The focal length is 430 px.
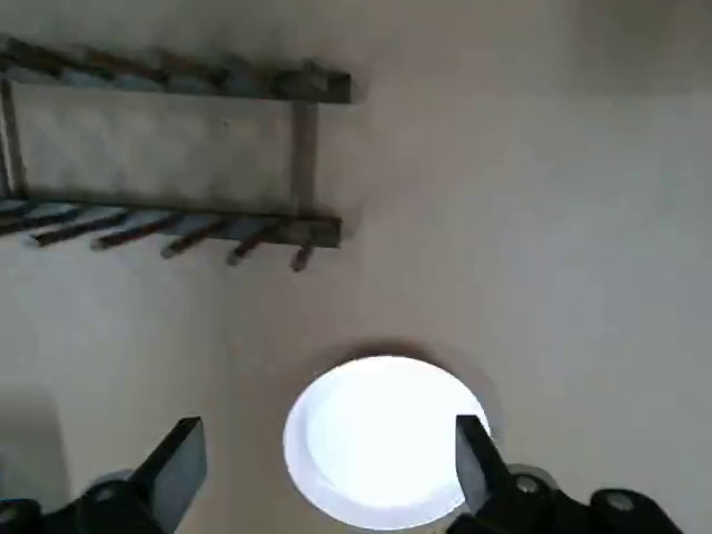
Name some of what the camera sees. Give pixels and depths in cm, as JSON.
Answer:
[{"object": "IKEA plate", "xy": [378, 439], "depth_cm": 40.3}]

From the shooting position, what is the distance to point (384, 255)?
35.4 centimetres

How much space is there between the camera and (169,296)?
1.213ft

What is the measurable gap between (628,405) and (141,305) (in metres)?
0.441

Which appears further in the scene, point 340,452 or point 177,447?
point 340,452

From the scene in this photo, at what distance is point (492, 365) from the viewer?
0.378 meters

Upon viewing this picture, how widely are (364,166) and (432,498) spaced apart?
1.058 ft

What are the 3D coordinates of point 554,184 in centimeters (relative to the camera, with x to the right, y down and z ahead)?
(15.3, -6.6, 33.4)

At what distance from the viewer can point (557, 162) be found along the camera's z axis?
32.9 centimetres

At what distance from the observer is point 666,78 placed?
310 mm

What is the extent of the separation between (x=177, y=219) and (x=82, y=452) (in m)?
0.263

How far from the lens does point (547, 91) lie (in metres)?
0.315

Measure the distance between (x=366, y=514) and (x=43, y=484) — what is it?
1.062 feet

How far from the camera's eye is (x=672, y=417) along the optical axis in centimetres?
38.6

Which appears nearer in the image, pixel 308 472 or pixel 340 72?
pixel 340 72

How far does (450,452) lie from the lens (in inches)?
15.89

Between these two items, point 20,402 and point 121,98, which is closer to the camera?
point 121,98

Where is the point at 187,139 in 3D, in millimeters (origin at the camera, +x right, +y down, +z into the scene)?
(-132, -101, 333)
